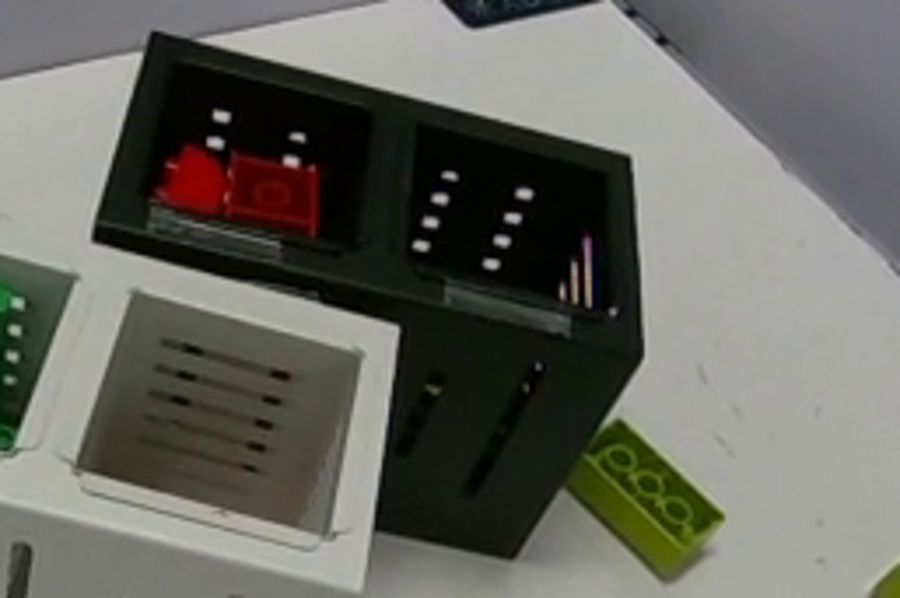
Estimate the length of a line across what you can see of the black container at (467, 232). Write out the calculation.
True span ≈ 18.4 cm
Edges: (96, 234), (627, 375)
Apparent span = √((627 − 96)² + (375 − 234)²) = 549 px
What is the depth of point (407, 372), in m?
0.480
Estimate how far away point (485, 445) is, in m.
0.507
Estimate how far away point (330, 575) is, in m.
0.381
